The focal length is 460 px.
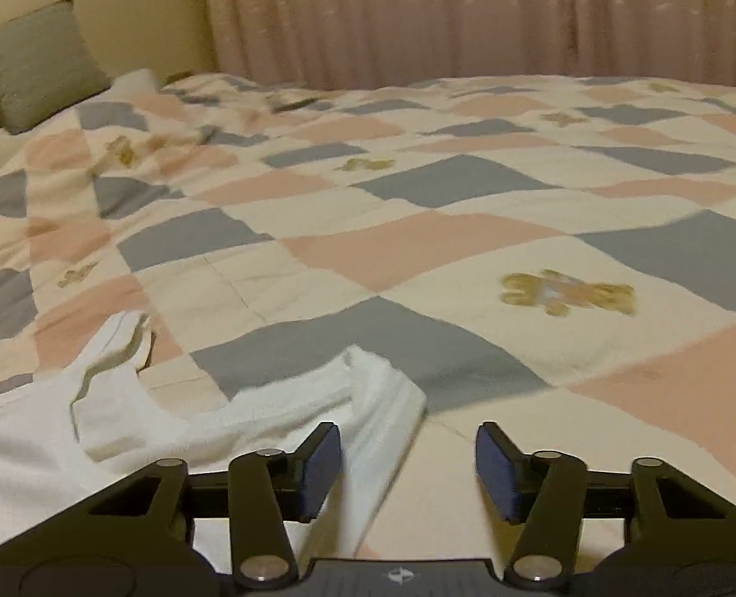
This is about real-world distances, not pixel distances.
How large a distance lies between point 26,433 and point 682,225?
464 mm

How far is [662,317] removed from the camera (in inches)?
8.87

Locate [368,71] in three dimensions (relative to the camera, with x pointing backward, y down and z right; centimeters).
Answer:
(-169.0, -91.7, -1.1)

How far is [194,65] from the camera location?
1.739 m

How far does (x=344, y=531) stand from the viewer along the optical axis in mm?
142

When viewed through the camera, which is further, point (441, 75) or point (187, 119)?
point (441, 75)

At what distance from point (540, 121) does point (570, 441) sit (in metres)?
0.636

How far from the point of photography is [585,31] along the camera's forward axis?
126.2 centimetres

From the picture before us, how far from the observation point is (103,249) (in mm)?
488

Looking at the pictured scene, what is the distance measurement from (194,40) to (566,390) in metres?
2.111

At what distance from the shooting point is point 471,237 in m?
0.337

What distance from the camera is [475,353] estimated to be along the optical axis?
0.761 ft

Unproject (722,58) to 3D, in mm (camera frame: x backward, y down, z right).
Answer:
(-1106, -900, 1231)

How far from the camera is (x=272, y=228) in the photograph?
43.1cm

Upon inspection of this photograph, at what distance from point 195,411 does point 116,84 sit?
1.483 metres

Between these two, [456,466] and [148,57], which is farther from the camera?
[148,57]

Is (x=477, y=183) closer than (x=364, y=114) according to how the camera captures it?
Yes
